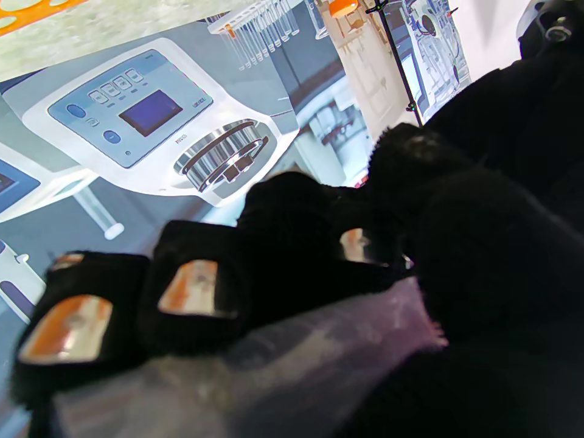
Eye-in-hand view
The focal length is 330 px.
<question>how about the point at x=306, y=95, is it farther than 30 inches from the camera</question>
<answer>Yes</answer>
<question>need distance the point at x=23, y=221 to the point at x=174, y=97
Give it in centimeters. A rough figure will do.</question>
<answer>40 centimeters</answer>
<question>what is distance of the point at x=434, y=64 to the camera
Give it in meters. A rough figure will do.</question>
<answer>1.94 meters</answer>
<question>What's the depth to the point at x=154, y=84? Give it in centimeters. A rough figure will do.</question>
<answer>66 centimeters</answer>
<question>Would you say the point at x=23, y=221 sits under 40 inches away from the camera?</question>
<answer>Yes</answer>
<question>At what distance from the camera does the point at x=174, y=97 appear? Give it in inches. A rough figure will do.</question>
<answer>28 inches</answer>
